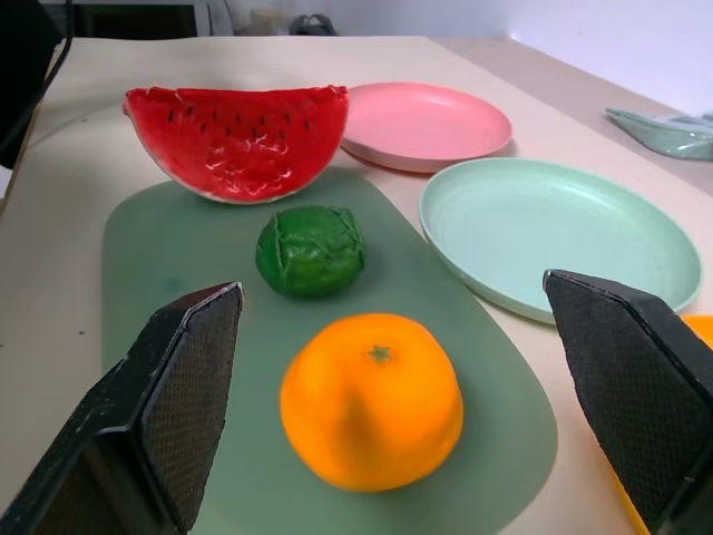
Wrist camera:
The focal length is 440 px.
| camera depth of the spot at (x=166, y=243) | 293 millimeters |
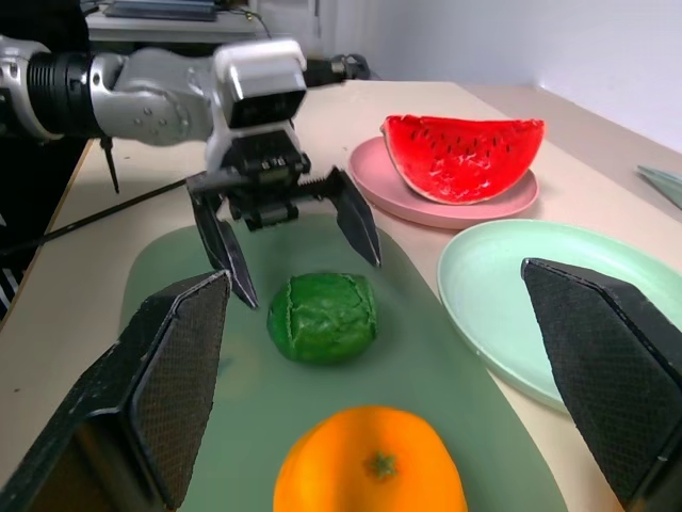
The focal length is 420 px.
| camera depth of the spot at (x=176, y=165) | 434 millimeters |
